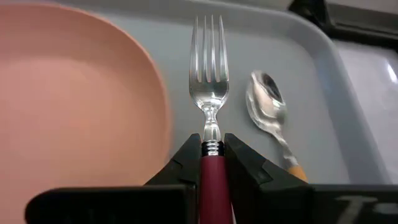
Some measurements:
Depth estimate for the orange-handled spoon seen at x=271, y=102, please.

Approx. 23.7 centimeters

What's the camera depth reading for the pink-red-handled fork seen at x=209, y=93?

Approx. 11.2 centimeters

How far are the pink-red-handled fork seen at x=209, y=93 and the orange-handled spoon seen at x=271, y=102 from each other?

Approx. 14.8 centimeters

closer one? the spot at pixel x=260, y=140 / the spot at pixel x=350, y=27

The spot at pixel x=260, y=140

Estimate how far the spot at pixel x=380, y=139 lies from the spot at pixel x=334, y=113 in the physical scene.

Approx. 7.0 centimeters

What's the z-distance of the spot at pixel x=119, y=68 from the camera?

Approx. 22.7 centimeters

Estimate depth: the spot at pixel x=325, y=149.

Approx. 23.1 centimeters

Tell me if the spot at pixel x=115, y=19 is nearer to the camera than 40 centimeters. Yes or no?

Yes

